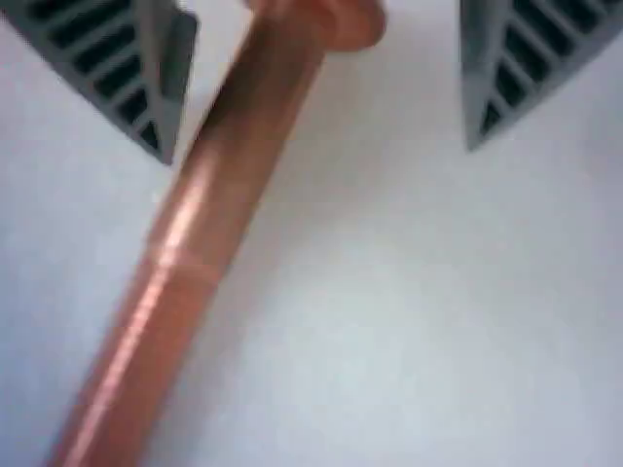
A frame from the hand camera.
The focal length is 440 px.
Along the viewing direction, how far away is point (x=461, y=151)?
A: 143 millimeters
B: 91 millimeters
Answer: A
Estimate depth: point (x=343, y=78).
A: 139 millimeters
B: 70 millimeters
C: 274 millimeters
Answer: A
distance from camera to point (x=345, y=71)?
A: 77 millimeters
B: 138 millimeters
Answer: B
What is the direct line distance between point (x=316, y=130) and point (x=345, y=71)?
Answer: 20 millimeters
